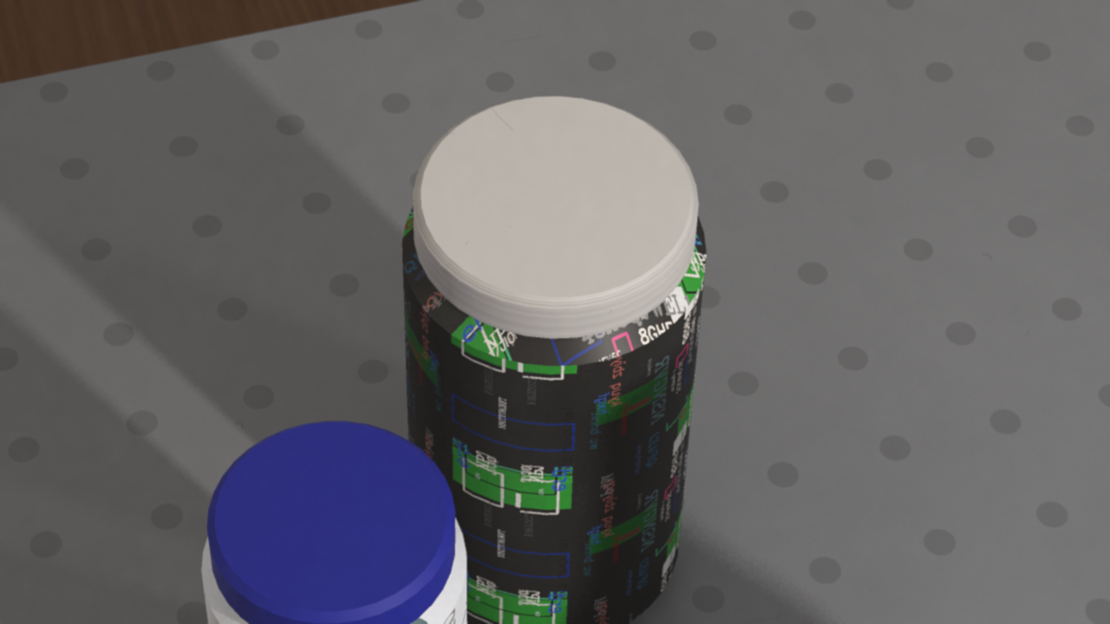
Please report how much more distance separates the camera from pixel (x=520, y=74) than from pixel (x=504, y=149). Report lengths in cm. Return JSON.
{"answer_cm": 22.7}
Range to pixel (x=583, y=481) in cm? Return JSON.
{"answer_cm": 73.2}
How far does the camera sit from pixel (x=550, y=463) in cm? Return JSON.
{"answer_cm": 72.4}
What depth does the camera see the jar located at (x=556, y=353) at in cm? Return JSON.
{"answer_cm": 69.3}
